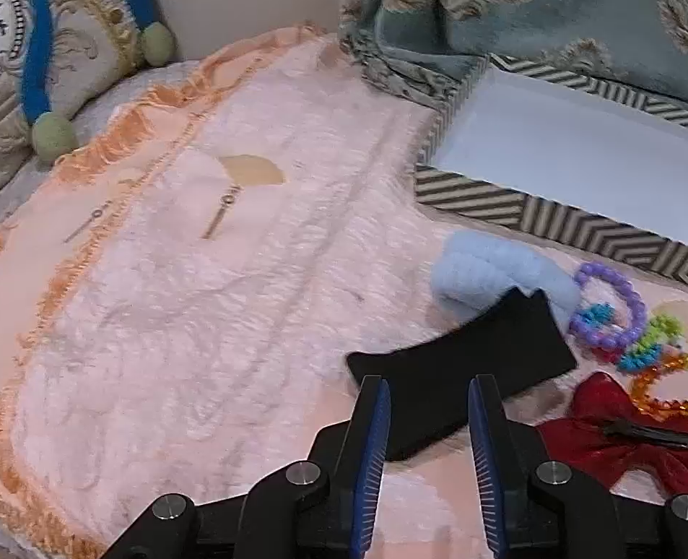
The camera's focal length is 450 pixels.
Query: What's farther from the viewpoint: the surface at <499, 371> or the surface at <350, 267>?
[A] the surface at <350, 267> [B] the surface at <499, 371>
Result: [A] the surface at <350, 267>
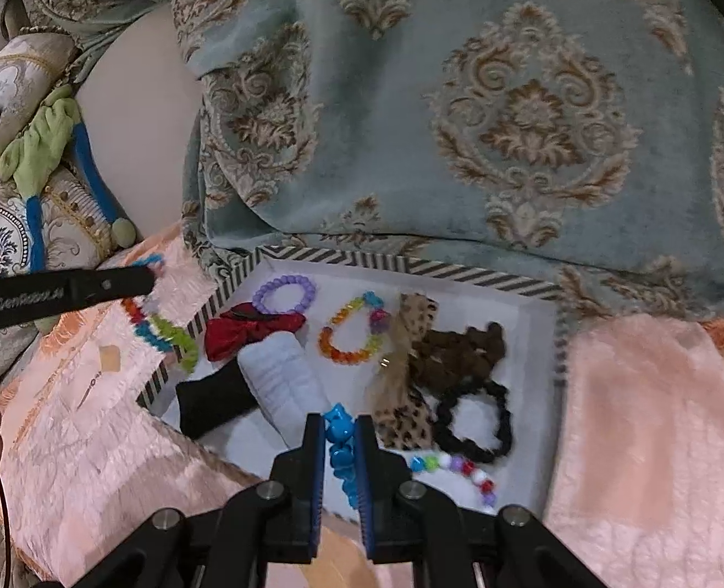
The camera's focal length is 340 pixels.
Query: What's farther from the viewpoint: the surface at <378, 186> or the surface at <241, 434>?
[A] the surface at <378, 186> [B] the surface at <241, 434>
Result: [A] the surface at <378, 186>
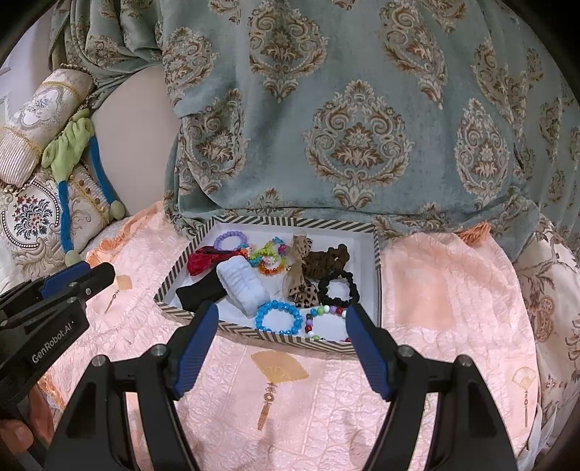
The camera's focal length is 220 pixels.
Query: What's farther from the viewpoint: the surface at <456, 301> or the surface at <320, 383>?
[A] the surface at <320, 383> [B] the surface at <456, 301>
Result: [B] the surface at <456, 301>
